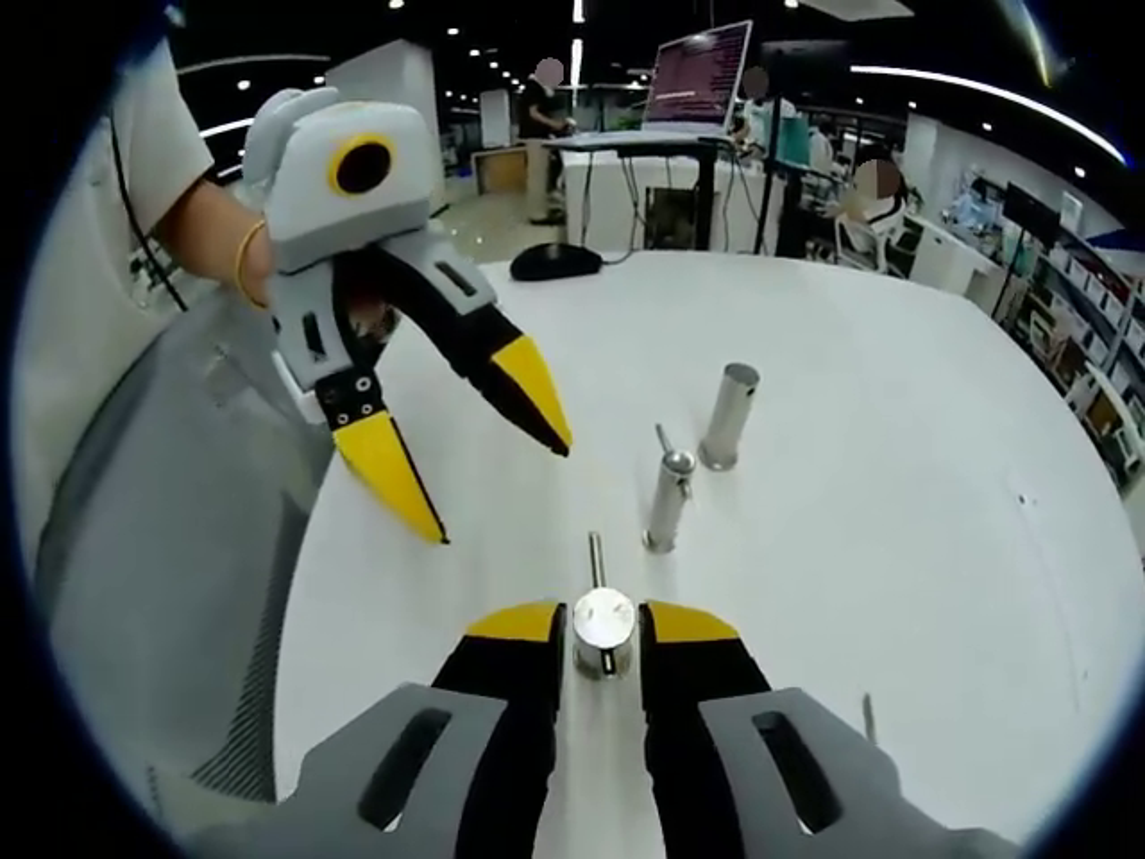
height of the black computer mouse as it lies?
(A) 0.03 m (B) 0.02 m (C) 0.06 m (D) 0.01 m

(A)

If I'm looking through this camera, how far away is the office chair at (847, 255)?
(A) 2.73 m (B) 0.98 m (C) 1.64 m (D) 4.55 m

(C)

